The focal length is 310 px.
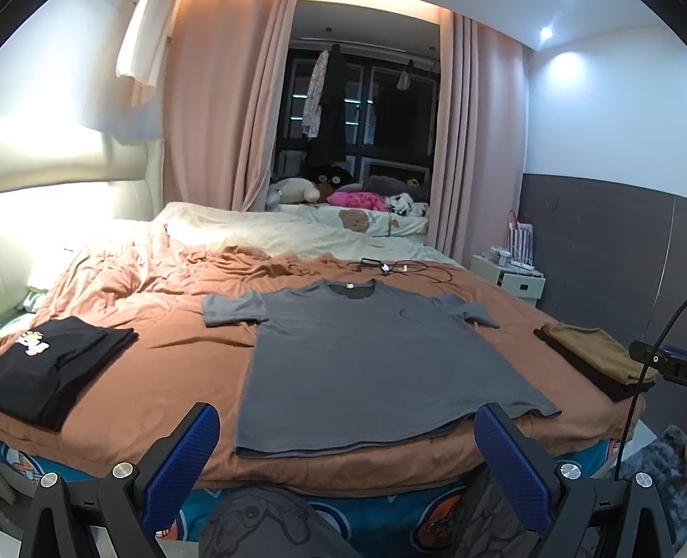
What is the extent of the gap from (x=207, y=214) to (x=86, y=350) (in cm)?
119.7

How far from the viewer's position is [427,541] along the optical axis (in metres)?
0.405

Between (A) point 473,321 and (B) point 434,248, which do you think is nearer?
(A) point 473,321

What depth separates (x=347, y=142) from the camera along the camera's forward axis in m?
2.677

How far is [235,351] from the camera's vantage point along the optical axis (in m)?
0.564

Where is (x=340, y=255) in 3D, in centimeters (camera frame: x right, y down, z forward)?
(-1.6, -11.0, 143.4)

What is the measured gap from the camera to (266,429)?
14.09 inches

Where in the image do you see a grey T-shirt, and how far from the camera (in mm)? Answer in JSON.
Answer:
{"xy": [367, 361], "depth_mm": 575}

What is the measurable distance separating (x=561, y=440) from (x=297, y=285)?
82.2cm

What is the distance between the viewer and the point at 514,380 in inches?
20.45

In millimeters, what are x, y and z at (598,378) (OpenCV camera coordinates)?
(595, 209, 501)

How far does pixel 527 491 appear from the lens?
6.0 centimetres

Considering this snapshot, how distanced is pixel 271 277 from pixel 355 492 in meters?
0.772

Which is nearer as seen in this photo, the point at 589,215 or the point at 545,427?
the point at 545,427

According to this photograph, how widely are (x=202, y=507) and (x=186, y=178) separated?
187.0 cm

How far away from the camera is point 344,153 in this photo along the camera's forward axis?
7.222 feet

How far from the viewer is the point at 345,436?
0.366 metres

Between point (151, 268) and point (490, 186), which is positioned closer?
point (151, 268)
